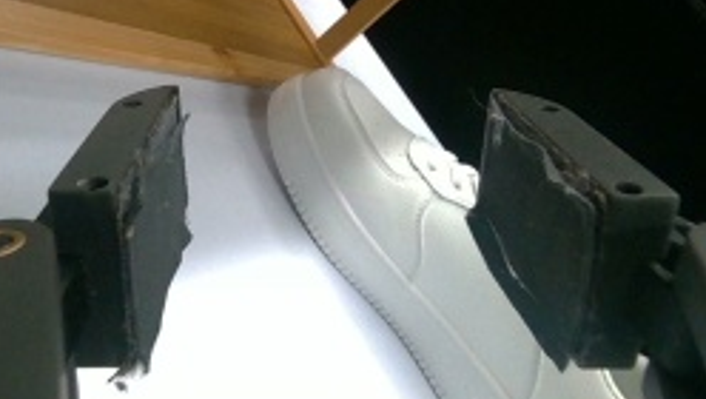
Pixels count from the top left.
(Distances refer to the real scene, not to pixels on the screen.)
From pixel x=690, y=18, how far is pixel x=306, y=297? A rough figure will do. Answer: Approx. 1077 millimeters
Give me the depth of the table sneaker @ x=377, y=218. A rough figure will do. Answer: Approx. 327 millimeters
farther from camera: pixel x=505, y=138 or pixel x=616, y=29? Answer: Pixel x=616, y=29
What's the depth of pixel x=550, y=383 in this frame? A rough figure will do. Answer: Approx. 309 millimeters
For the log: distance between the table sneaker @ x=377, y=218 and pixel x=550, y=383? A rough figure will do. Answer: Approx. 113 millimeters
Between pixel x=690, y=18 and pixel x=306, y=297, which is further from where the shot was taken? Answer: Pixel x=690, y=18
